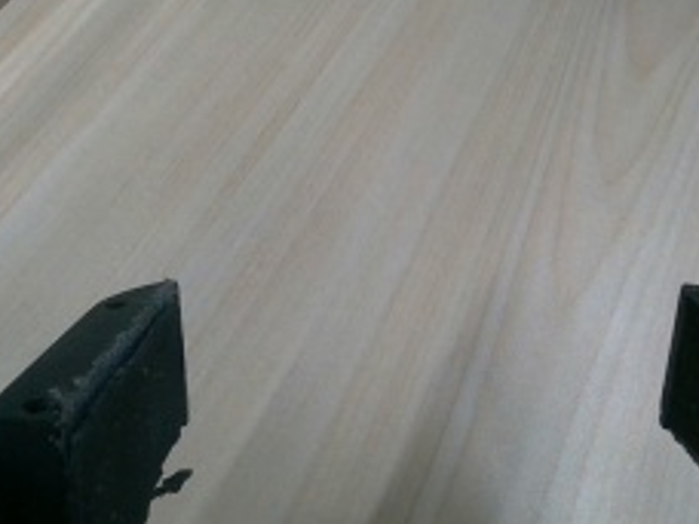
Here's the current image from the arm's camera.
What's the z-distance of the pale wooden table at pixel (455, 145) from the camera? 0.17 metres.
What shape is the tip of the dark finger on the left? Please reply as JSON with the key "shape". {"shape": "blocky and angular, with a pointed upper corner"}
closest to cam between the point at (584, 68) and the point at (449, 402)? The point at (449, 402).
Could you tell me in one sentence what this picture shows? Two dark gripper fingers, the left one worn and scuffed, are held apart in front of a bare, pale wood-grain surface.
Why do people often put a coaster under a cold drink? It keeps moisture from the glass from leaving a ring on the furniture.
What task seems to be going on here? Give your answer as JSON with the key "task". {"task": "unclear; the gripper is open and holding nothing"}
